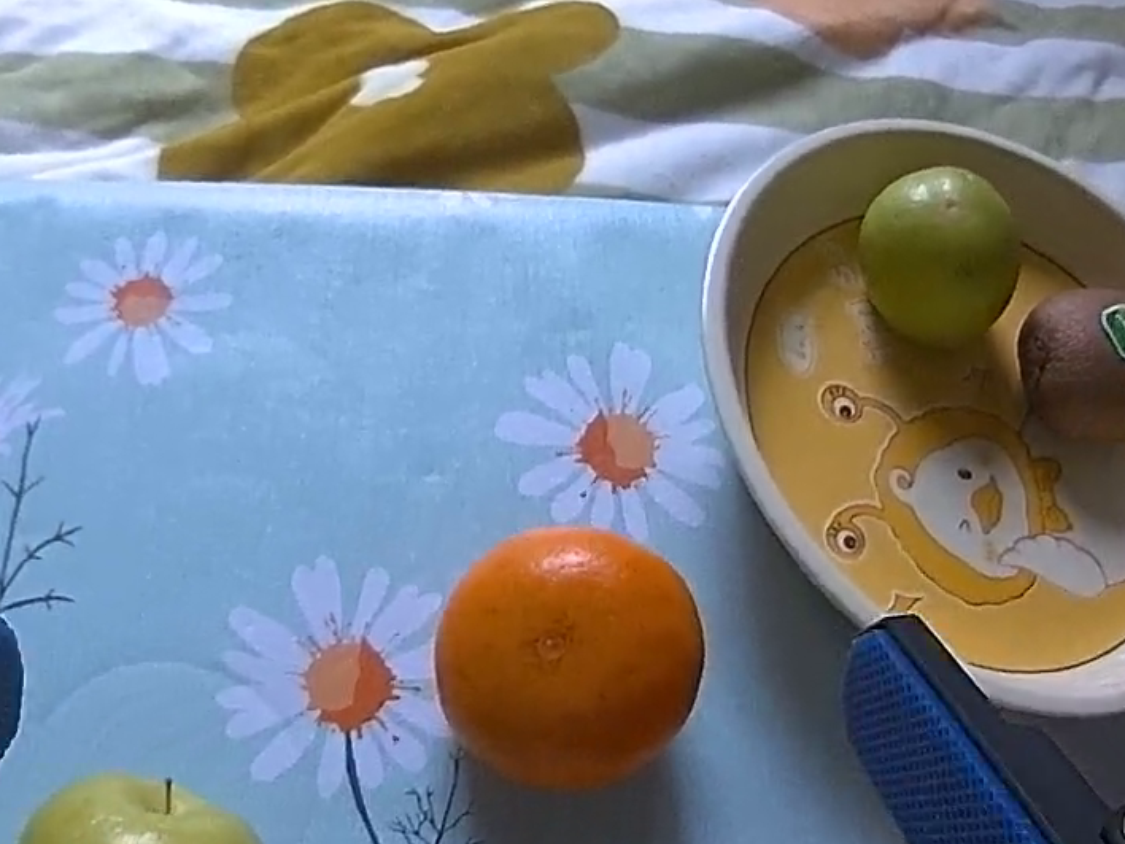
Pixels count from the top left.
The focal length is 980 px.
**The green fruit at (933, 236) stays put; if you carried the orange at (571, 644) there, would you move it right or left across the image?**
right

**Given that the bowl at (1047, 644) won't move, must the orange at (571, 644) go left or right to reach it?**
right

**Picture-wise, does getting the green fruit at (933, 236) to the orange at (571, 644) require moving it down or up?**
down

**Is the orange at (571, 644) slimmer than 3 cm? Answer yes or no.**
no

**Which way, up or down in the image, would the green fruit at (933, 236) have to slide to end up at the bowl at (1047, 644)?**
down

